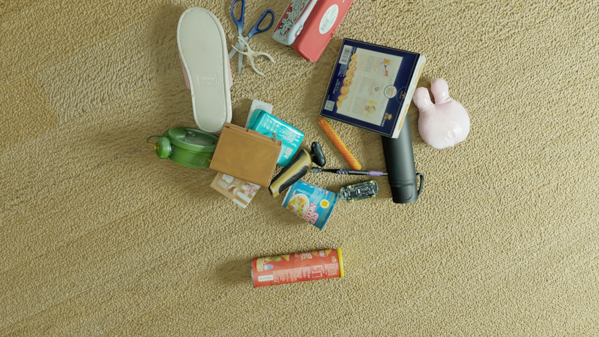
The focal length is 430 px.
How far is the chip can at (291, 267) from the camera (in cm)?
101.8
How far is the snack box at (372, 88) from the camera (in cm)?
92.9
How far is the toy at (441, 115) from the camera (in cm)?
98.2
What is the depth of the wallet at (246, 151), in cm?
89.6
